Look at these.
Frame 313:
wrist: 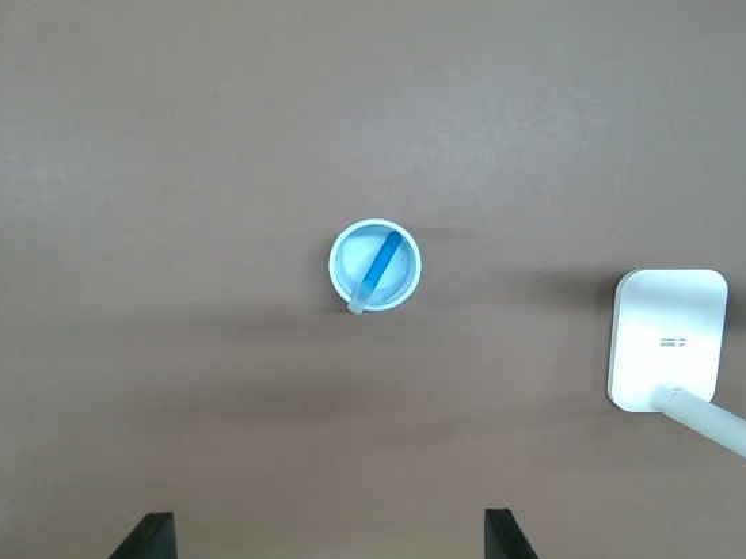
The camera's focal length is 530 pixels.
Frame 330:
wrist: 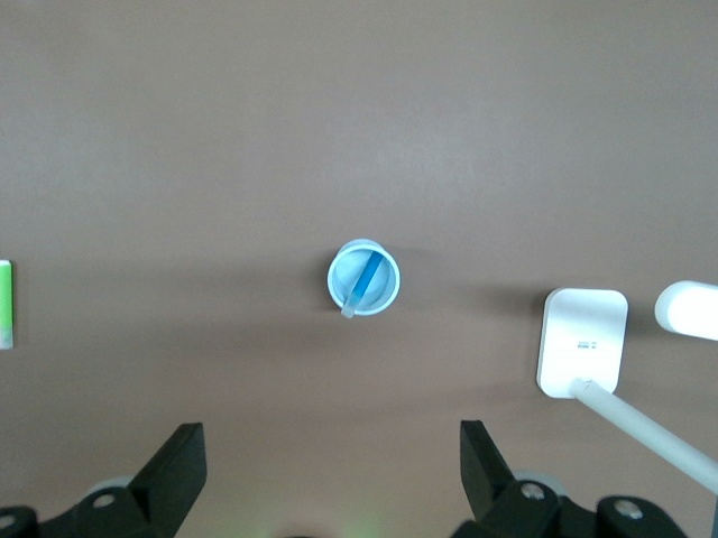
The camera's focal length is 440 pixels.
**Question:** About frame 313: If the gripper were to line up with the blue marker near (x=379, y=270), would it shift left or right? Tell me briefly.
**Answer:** Hmm, right.

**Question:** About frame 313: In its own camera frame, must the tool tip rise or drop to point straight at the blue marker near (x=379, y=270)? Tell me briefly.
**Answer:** Camera frame says up.

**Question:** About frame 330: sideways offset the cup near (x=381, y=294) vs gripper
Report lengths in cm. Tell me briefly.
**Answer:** I'd say 4.3cm to the right.

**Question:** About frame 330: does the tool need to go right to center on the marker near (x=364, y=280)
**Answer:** yes

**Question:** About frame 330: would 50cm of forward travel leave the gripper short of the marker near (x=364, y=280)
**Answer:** no

